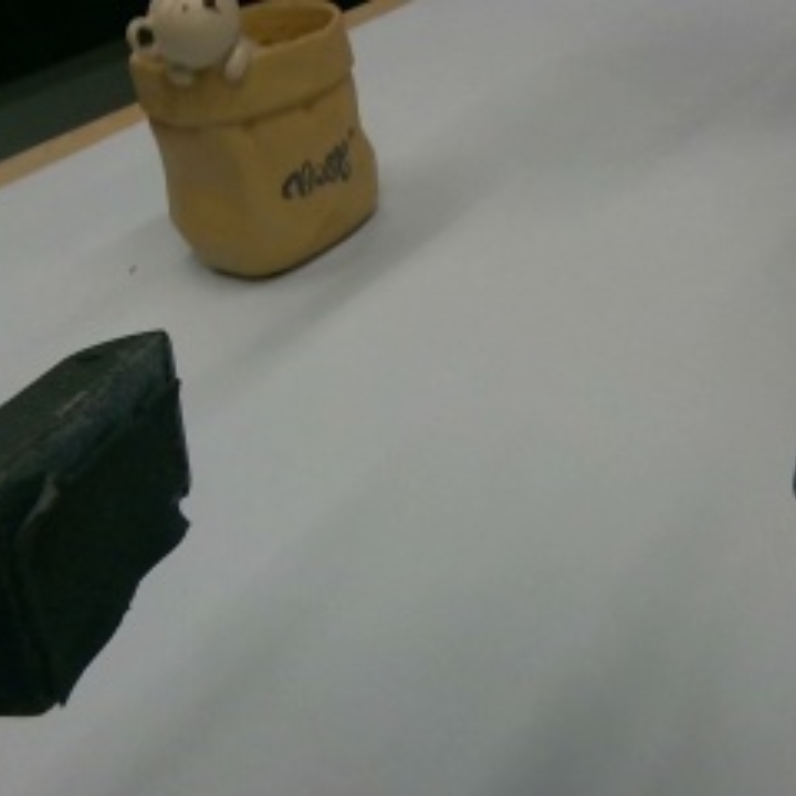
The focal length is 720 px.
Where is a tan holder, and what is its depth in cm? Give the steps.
Pixel: (257, 140)
Edge pixels: (160, 149), (355, 108)
Size in pixels = √((355 − 160)² + (149 − 108)²) = 199 px
True size ≈ 7.1 cm
Distance from the camera = focal length × true size / size in pixels = 720 × 7.1 / 199 = 25.7 cm
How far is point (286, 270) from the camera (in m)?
0.28
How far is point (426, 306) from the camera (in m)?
0.25
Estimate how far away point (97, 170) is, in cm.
38.0
